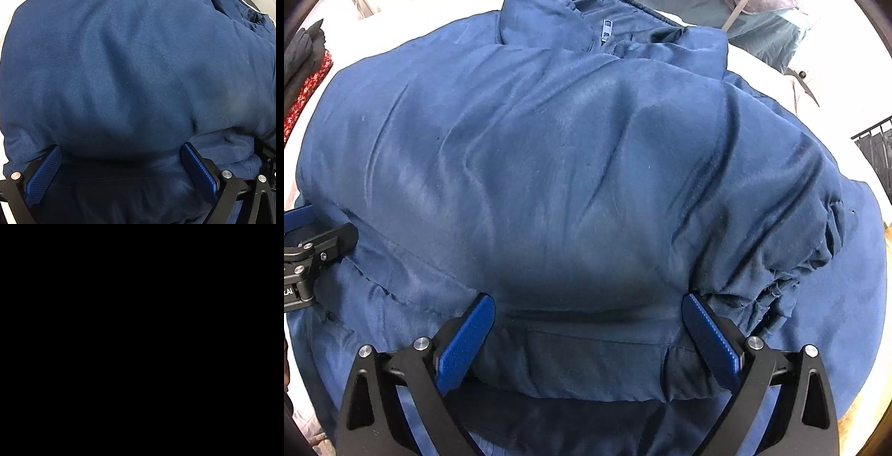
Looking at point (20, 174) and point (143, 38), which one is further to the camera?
point (143, 38)

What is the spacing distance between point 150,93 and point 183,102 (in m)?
0.03

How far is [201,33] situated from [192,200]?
135 mm

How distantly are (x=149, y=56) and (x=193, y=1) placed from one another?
0.08m

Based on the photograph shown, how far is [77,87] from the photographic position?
3.59 inches

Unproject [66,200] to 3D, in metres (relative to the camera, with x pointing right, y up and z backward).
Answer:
(-0.056, -0.076, -0.094)

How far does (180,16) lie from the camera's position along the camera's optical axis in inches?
3.73

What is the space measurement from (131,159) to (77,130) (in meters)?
0.05

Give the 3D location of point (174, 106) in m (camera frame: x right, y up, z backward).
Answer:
(0.026, 0.004, -0.101)

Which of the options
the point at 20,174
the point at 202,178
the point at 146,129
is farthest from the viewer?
the point at 146,129

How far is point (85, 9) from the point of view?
0.09 metres

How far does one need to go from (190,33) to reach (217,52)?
0.03m

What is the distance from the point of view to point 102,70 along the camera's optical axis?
9.3 cm

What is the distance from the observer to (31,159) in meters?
0.09

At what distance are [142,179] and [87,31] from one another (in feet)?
0.40

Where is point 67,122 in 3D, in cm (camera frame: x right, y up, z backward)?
(-5.0, -0.8, -9.5)

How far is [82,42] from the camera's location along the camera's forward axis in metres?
0.09

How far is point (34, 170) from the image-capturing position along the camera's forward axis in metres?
0.07

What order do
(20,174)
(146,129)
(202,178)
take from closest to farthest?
(20,174)
(202,178)
(146,129)

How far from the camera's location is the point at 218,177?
72mm

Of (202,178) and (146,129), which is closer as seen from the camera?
(202,178)

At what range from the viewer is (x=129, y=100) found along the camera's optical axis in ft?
0.32

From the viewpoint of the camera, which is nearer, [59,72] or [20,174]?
[20,174]
